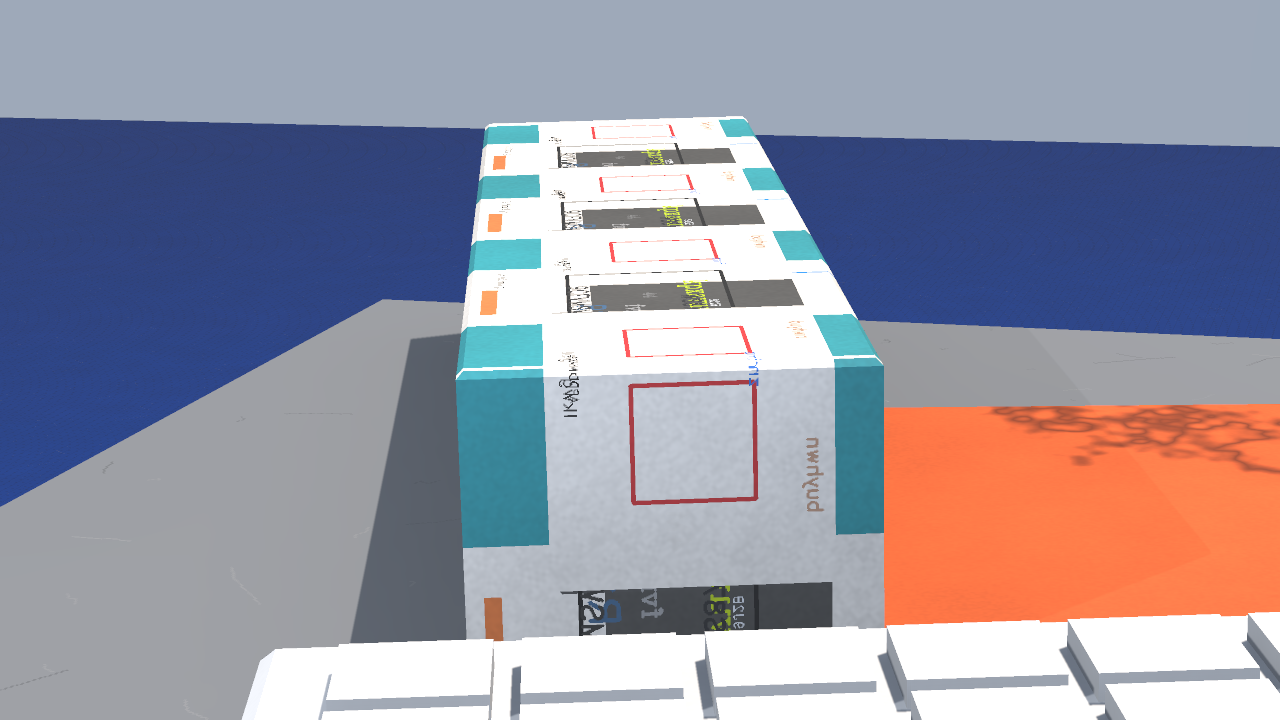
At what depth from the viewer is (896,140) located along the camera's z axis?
15.485 feet

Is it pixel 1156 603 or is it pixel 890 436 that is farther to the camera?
pixel 890 436

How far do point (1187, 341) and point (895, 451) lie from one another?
0.092m

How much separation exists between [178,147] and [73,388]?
6.095 feet

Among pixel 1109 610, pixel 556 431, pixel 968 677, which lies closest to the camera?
pixel 968 677

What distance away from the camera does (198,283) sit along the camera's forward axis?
3625mm

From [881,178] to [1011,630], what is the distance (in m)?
4.091

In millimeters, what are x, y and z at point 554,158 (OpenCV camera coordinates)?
(-14, -34, 433)

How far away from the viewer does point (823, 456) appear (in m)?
0.293

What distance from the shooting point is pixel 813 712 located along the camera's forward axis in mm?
246

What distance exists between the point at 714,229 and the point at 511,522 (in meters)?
0.087

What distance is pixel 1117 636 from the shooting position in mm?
264

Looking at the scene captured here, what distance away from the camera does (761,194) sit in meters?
0.395

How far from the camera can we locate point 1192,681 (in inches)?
9.90

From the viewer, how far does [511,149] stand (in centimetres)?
44.4

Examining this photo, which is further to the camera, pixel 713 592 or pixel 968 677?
pixel 713 592

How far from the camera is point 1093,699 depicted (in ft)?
0.839

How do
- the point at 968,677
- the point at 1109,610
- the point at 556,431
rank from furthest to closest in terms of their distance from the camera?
the point at 1109,610 → the point at 556,431 → the point at 968,677

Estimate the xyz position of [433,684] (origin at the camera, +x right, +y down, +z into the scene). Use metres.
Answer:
(-0.020, 0.032, 0.256)

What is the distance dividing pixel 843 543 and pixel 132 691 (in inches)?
3.36

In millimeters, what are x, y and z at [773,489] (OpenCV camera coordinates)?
(15, 15, 294)
